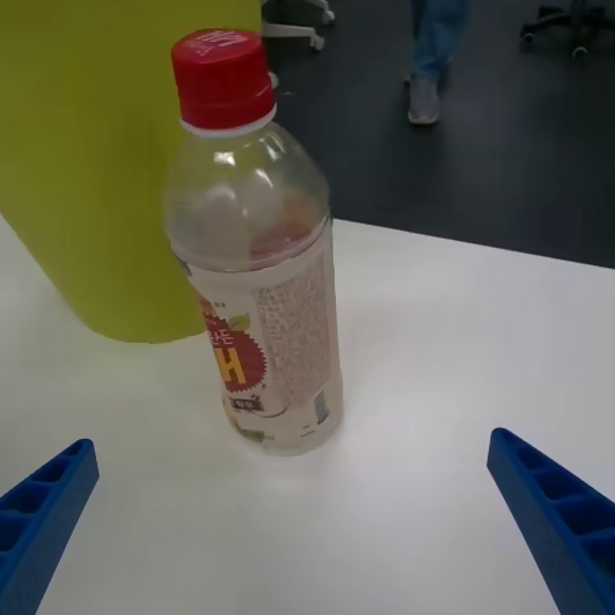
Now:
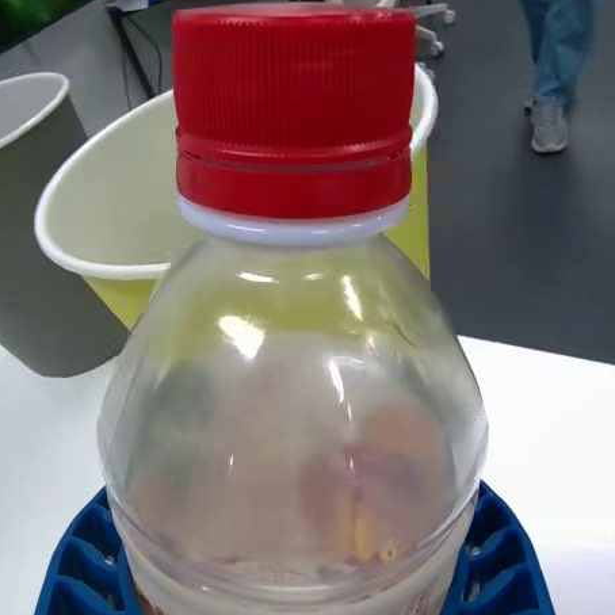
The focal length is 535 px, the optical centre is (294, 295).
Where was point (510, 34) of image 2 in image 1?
[396, 14]
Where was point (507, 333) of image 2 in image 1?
hidden
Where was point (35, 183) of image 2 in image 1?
out of view
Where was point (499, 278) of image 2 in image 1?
hidden
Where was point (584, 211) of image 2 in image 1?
[448, 179]
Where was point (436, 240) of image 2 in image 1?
hidden
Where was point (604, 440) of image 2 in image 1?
[424, 296]
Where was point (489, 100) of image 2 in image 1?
[373, 72]
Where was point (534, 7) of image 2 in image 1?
out of view
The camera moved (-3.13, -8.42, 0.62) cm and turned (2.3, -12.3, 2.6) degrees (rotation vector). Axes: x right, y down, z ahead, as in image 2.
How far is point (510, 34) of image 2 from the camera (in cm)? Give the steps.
Same point in image 1: (396, 14)
Lens distortion: small
Corrected for the turn = (396, 14) rotated by (-2.3, 12.3, -2.6) degrees = (505, 17)
Shift in y = 17 - 34 = -17 px
Pixels from centre = 17 - 295 = -278 px
Depth = (focal length * move down - pixels from centre * move ahead) / shift = (535 * (-8.42) - (-278) * 0.62) / (-17) = (-4504.7 - (-172.36)) / (-17) = -4332.34 / (-17) = 254.8 cm
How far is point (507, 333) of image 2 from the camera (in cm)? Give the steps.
Same point in image 1: hidden, so can't triangulate
Depth by eye ≈ 129.5 cm
